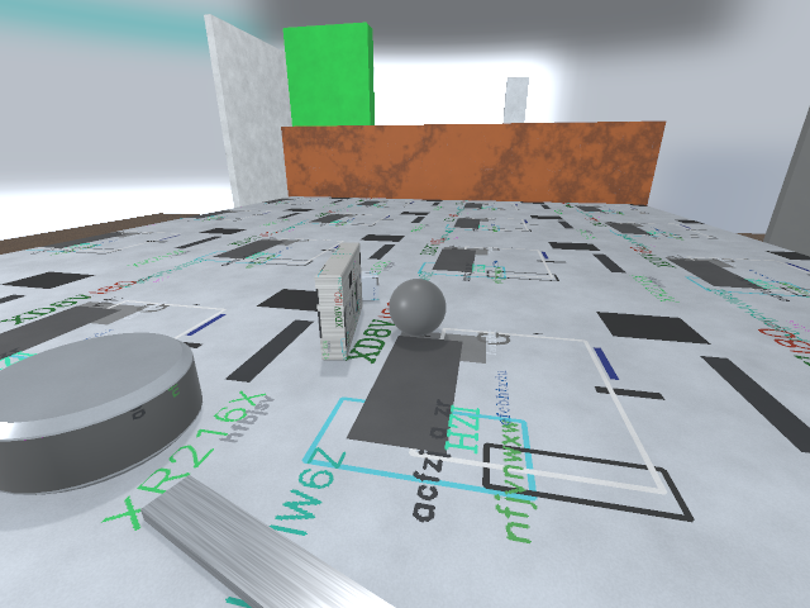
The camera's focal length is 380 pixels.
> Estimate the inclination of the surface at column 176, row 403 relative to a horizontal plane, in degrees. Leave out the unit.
90
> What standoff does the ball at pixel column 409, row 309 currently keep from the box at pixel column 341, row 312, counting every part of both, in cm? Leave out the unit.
2.7
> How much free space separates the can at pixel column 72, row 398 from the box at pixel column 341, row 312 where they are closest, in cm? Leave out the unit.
7.2
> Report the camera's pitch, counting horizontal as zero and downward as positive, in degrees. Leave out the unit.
21
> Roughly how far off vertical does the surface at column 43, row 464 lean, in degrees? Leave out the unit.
0
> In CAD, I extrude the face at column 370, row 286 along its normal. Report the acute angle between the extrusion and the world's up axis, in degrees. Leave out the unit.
90
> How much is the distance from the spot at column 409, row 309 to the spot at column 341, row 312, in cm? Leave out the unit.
5.0
